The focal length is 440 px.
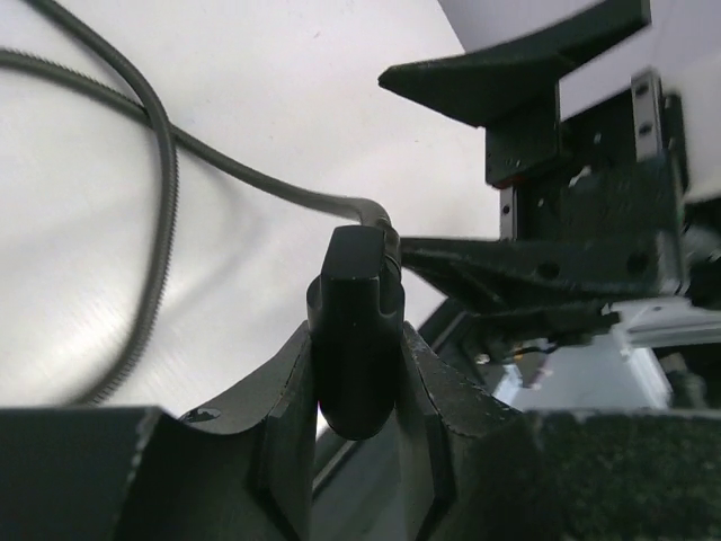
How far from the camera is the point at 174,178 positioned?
0.357 m

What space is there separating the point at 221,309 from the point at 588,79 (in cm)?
62.1

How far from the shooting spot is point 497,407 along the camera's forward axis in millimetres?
77

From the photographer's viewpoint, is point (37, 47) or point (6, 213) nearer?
point (6, 213)

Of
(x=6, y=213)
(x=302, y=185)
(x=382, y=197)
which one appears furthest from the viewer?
(x=382, y=197)

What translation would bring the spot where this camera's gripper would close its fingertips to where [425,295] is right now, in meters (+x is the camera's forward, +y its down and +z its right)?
(0.375, 0.004, 0.075)

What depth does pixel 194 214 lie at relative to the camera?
37.5 cm

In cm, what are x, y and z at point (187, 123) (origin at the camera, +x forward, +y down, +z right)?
(39.0, -13.7, -15.6)

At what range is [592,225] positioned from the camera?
7.89 inches

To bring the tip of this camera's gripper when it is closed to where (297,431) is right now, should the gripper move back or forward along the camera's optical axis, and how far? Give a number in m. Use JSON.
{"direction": "back", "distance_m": 0.062}

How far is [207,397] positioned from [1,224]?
0.609 feet

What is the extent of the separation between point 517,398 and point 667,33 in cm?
51.8

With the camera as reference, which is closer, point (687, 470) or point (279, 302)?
point (687, 470)

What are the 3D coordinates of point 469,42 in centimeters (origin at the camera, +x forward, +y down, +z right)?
(71.5, -38.4, 17.3)

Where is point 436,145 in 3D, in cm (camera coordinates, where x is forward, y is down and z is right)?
(59.6, -17.8, 9.9)

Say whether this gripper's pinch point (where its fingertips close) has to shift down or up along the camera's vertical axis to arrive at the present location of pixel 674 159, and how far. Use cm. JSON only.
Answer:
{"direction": "up", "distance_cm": 6.5}

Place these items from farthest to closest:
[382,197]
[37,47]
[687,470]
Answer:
[382,197], [37,47], [687,470]

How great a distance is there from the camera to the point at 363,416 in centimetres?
12.6

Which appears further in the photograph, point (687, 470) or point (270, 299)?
point (270, 299)

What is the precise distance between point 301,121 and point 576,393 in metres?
0.557

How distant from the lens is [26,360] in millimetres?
286

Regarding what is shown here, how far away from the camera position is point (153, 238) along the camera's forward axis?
0.351 meters

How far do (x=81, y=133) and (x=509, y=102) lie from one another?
311 millimetres

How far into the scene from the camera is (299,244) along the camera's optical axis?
43.3 cm

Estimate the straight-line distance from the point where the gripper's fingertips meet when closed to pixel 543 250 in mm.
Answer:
91

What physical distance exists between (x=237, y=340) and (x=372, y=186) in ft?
0.781

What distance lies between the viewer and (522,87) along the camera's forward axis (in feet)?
0.743
